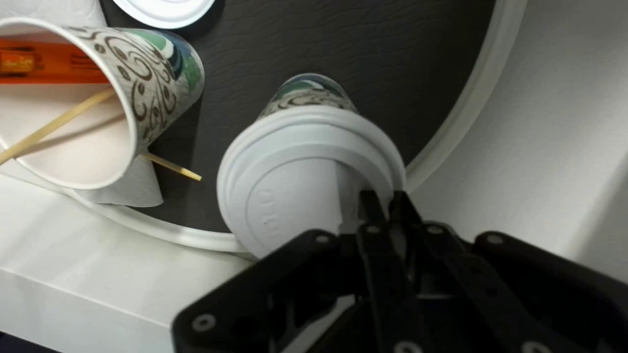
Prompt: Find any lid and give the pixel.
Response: (299, 182)

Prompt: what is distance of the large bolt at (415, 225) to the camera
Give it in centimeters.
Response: Not in frame

